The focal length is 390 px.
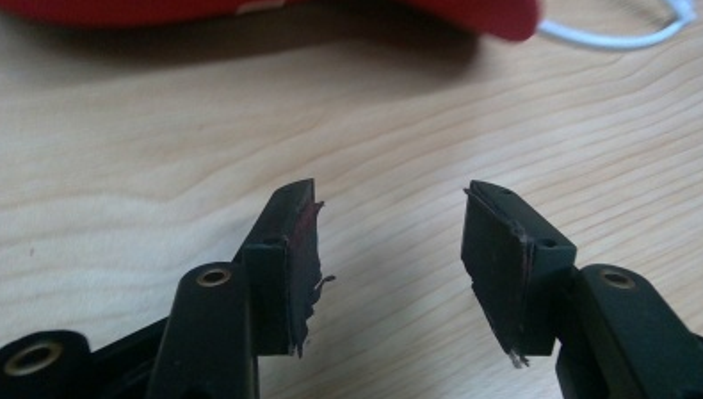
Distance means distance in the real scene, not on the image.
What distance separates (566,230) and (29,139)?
19.6cm

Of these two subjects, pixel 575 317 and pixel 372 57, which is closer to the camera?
pixel 575 317

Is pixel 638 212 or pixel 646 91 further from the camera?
pixel 646 91

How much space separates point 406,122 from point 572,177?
7.0 cm

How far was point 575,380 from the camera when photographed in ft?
0.216

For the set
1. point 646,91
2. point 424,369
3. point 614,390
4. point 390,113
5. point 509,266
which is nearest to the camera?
point 614,390

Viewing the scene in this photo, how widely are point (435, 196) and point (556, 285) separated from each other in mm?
72

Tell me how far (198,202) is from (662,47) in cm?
24.1

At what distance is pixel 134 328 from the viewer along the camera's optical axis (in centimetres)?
11.1

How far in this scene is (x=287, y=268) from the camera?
0.242 ft

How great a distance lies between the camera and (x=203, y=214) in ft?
0.427

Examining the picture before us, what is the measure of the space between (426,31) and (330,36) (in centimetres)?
4.7

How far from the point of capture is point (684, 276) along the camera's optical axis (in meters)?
0.136

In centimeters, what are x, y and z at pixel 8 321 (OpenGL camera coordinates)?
(-9.7, -3.4, -10.9)

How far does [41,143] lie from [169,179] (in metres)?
0.048

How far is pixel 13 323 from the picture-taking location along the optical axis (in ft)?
0.358

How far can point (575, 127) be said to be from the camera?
0.166 meters

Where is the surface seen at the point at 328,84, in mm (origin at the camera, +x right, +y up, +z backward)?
(-10, 49, -164)

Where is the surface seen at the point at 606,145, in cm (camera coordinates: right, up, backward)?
(10.9, 2.3, -16.3)

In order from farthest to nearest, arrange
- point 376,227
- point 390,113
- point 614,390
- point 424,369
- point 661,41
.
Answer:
point 661,41, point 390,113, point 376,227, point 424,369, point 614,390

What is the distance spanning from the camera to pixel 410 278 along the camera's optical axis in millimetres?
126

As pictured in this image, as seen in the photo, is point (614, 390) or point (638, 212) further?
point (638, 212)

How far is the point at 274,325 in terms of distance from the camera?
76mm
